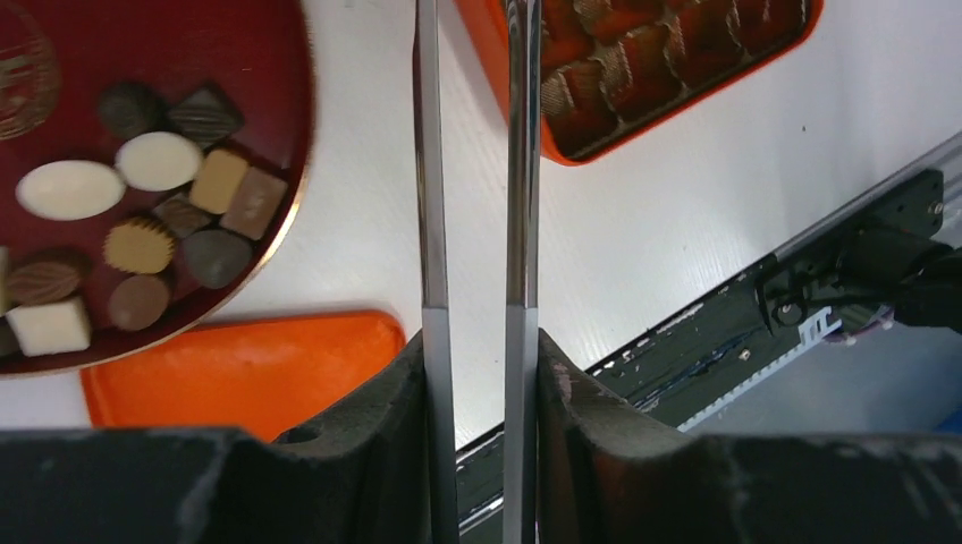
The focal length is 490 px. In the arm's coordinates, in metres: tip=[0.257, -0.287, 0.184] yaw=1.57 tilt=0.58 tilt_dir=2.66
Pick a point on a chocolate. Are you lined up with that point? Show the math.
Chocolate: pixel (259, 197)
Spot straight below the gripper: (402, 207)
Gap right in the picture ~ -0.078 m
Gap up in the picture ~ 0.016 m
Picture right, in the arm's axes = (cos(yaw), sin(yaw)) = (cos(1.57), sin(1.57)) = (0.001, 1.000)
Picture up, in the arm's axes = (-sin(yaw), cos(yaw)) = (-1.000, 0.001)
Move = gap right * picture right + gap up * picture up = -0.078 * (0.001, 1.000) + 0.016 * (-1.000, 0.001) = (-0.016, -0.078) m
Goal = tip + move = (0.257, -0.287) + (-0.016, -0.078) = (0.241, -0.365) m
Length of the move = sqrt((-0.016)**2 + (-0.078)**2) = 0.080 m
Lined up (within 0.02 m)? 0.080 >= 0.02, so no
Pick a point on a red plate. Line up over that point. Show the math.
Red plate: pixel (171, 44)
Spot straight below the gripper: (402, 207)
Gap right in the picture ~ -0.106 m
Gap up in the picture ~ 0.091 m
Picture right, in the arm's axes = (cos(yaw), sin(yaw)) = (cos(1.57), sin(1.57)) = (0.001, 1.000)
Picture up, in the arm's axes = (-sin(yaw), cos(yaw)) = (-1.000, 0.001)
Move = gap right * picture right + gap up * picture up = -0.106 * (0.001, 1.000) + 0.091 * (-1.000, 0.001) = (-0.091, -0.106) m
Goal = tip + move = (0.257, -0.287) + (-0.091, -0.106) = (0.166, -0.393) m
Length of the move = sqrt((-0.091)**2 + (-0.106)**2) = 0.140 m
Lined up already (within 0.02 m)? 0.140 >= 0.02, so no
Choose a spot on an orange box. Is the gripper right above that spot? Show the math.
Orange box: pixel (639, 56)
Spot straight below the gripper: (402, 207)
Gap right in the picture ~ 0.132 m
Gap up in the picture ~ 0.085 m
Picture right, in the arm's axes = (cos(yaw), sin(yaw)) = (cos(1.57), sin(1.57)) = (0.001, 1.000)
Picture up, in the arm's axes = (-sin(yaw), cos(yaw)) = (-1.000, 0.001)
Move = gap right * picture right + gap up * picture up = 0.132 * (0.001, 1.000) + 0.085 * (-1.000, 0.001) = (-0.085, 0.132) m
Goal = tip + move = (0.257, -0.287) + (-0.085, 0.132) = (0.172, -0.155) m
Length of the move = sqrt((-0.085)**2 + 0.132**2) = 0.157 m
Lined up (within 0.02 m)? 0.157 >= 0.02, so no
